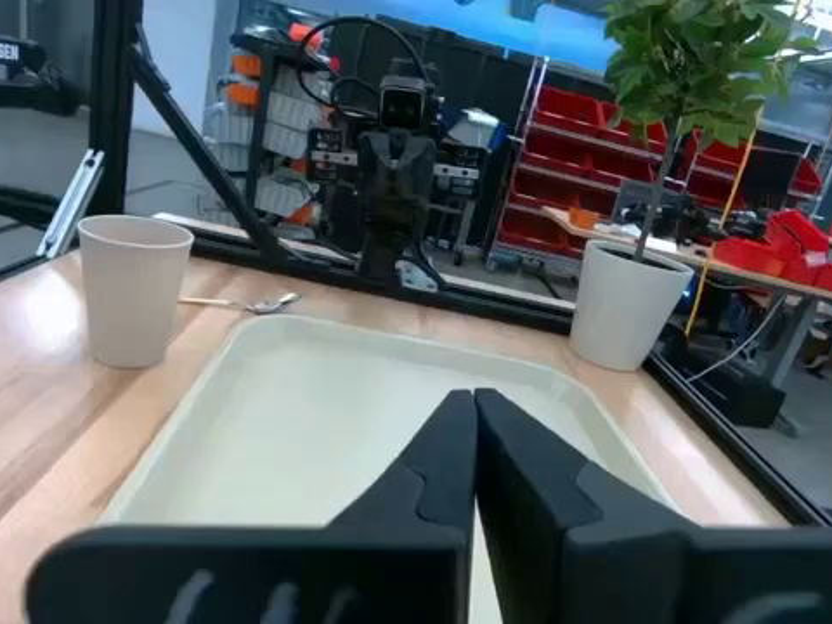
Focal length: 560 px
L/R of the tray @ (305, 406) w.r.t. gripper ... left
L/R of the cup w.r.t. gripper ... left
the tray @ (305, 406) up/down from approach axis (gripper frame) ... down by 166 millimetres
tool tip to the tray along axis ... 292 millimetres
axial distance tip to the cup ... 294 millimetres
